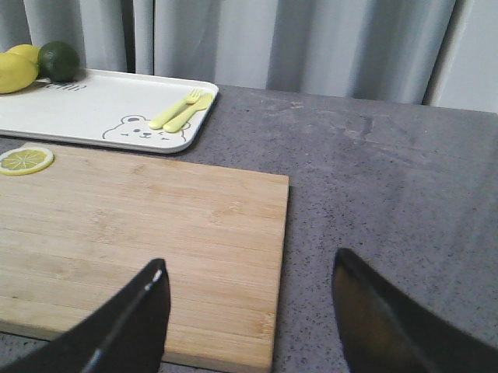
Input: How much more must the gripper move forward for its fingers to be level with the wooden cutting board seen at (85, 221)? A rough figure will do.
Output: 22 cm
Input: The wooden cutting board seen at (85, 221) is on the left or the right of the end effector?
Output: left
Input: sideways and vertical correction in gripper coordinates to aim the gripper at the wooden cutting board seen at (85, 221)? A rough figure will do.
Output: left 15 cm, then down 9 cm
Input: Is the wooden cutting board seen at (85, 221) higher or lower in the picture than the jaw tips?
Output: higher
